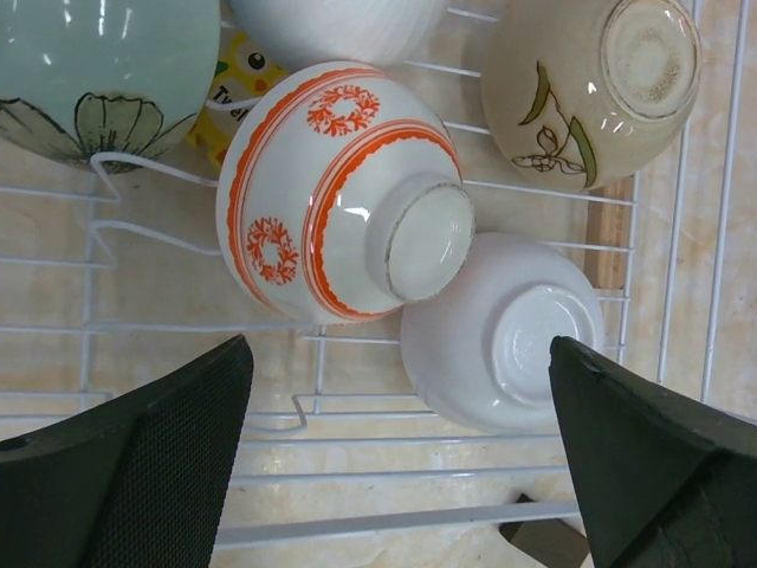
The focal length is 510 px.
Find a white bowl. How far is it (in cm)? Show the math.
Pixel: (502, 333)
Edges: (434, 410), (577, 266)
Span in pixels = sqrt((577 - 434)^2 + (410 - 266)^2) = 203 px
Real span ≈ 10.1 cm
Depth = focal length * real span / span in pixels = 510 * 10.1 / 203 = 25.4 cm
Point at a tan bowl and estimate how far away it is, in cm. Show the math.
Pixel: (590, 90)
Edges: (483, 96), (697, 96)
Span in pixels = 697 - 483 = 214 px
Real span ≈ 10.5 cm
Depth = focal length * real span / span in pixels = 510 * 10.5 / 214 = 25.0 cm
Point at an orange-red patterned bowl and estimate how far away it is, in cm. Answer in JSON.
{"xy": [335, 194], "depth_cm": 17.5}
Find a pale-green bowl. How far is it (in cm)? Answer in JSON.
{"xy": [81, 58], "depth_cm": 15.9}
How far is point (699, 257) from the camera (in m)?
0.37
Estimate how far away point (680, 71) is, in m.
0.25
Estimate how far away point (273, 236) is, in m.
0.18
